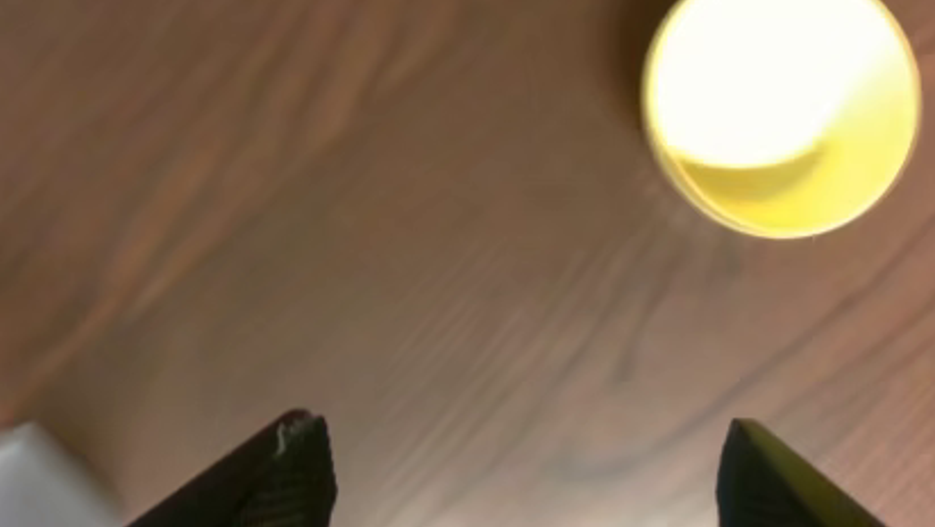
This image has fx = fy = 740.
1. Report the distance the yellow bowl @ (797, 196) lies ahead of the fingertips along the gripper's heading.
The yellow bowl @ (797, 196) is 0.249 m ahead.
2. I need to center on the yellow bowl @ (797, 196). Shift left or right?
Right.
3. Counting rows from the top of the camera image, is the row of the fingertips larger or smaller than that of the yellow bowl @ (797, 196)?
The row number is larger for the fingertips.
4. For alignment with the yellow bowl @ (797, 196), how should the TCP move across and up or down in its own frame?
It's 0.133 m right and 0.070 m down.
